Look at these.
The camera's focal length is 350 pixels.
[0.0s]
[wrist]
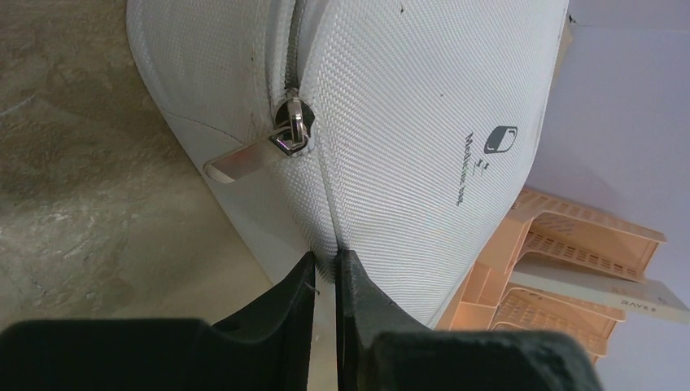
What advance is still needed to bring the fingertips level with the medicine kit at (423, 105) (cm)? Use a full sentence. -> The forward offset of the medicine kit at (423, 105) from the gripper's fingertips along the gripper's axis is 4.6 centimeters.
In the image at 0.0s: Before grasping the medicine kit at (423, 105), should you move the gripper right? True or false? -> True.
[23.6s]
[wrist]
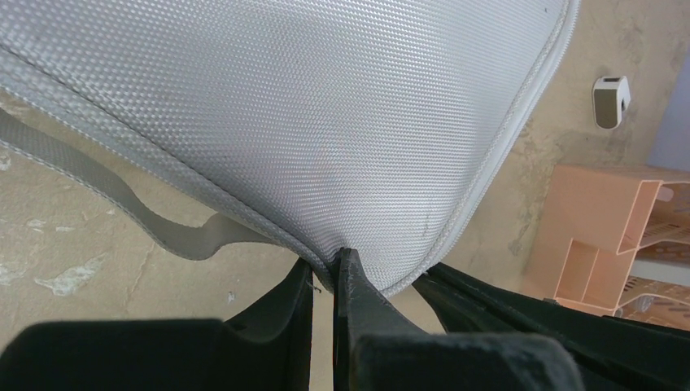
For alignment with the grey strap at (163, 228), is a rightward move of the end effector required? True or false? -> False.
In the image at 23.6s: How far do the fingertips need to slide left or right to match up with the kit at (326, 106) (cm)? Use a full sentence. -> The off-center distance of the kit at (326, 106) from the gripper centerline is 0.1 centimeters to the left.
